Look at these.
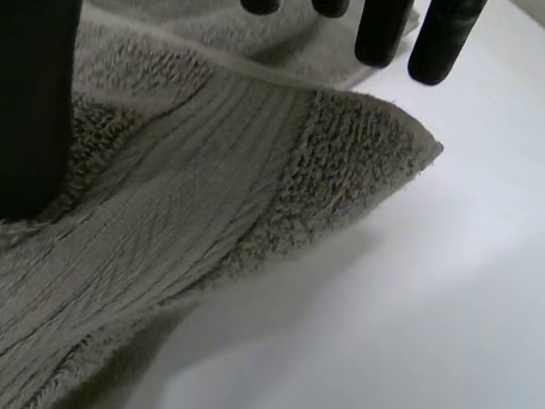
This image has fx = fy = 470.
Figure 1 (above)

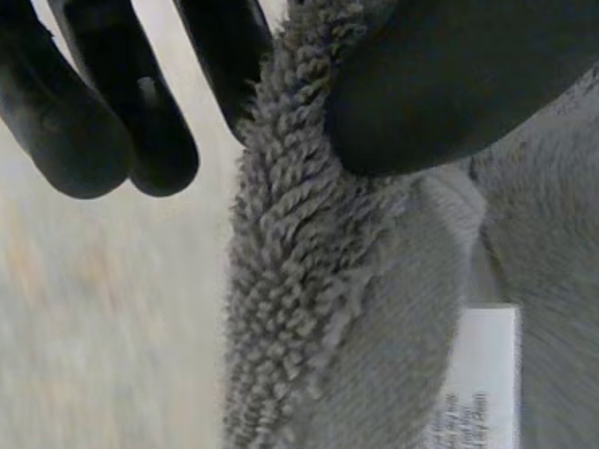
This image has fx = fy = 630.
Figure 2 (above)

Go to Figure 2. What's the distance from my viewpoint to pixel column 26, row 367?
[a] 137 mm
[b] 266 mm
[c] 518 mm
[c]
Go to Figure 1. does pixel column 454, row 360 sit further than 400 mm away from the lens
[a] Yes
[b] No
[b]
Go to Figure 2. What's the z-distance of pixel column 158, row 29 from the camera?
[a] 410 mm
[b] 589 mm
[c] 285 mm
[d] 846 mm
[b]
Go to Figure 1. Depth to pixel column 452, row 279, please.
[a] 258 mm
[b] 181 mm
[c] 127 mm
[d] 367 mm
[a]
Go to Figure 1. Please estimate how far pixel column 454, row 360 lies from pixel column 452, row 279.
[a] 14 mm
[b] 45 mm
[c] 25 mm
[b]
